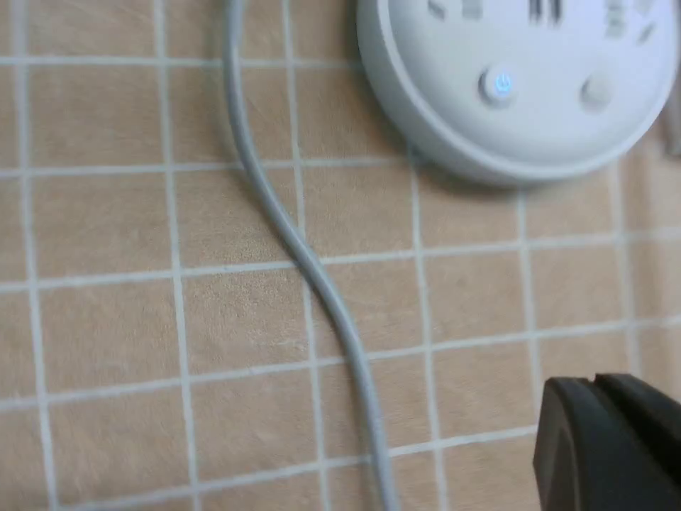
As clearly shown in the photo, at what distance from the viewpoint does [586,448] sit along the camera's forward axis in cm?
9.3

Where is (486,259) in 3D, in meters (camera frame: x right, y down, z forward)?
(0.065, 0.002, 0.283)

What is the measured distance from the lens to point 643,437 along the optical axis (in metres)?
0.095

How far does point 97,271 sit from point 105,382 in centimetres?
4.1

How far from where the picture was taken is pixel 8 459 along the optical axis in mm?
228

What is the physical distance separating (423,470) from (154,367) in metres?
0.119

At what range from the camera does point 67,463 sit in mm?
233

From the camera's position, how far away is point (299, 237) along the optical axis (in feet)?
0.845

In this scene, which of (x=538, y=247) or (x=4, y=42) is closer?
(x=4, y=42)

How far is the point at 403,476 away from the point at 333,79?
169 millimetres

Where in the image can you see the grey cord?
(312, 269)

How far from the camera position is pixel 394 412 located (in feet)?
0.880

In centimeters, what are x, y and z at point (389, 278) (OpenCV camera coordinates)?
(2.1, 1.0, 27.1)

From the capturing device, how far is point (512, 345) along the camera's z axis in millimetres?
285

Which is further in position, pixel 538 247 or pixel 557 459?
pixel 538 247

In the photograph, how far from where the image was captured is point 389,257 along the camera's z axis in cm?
27.1

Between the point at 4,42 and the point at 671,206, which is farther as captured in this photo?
the point at 671,206

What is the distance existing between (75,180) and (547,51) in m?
0.192
